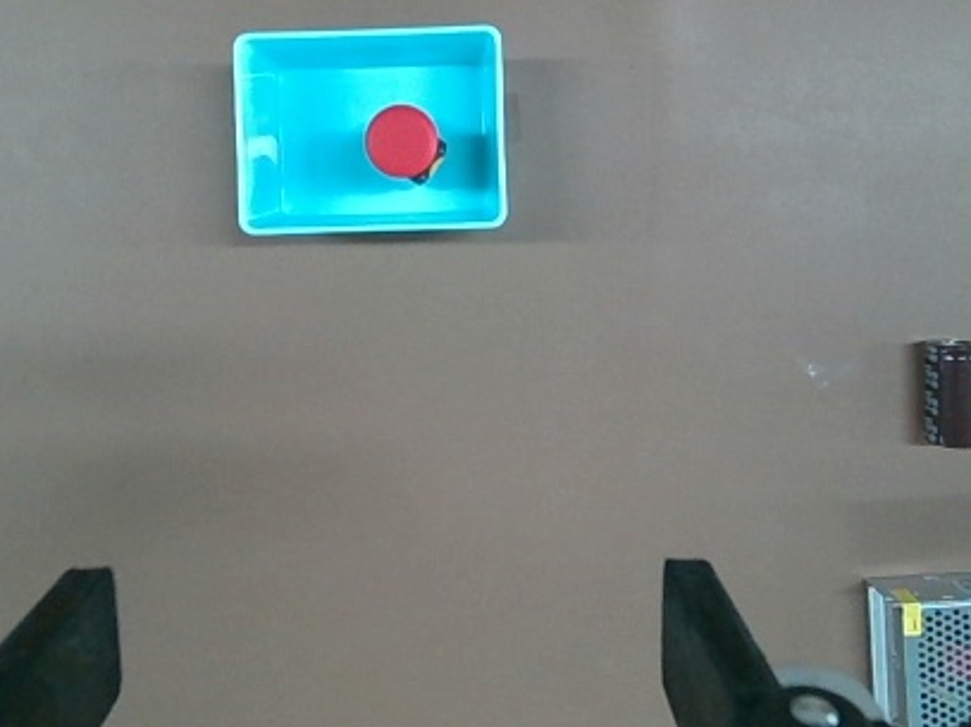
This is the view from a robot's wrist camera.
Ignoring left-right and up-down, how far ahead of the fingers along the gripper's axis is the red button? The red button: 330 millimeters.
How should the TCP move vertically in its camera image, up or down, to point straight at the red button? Up, in the camera frame.
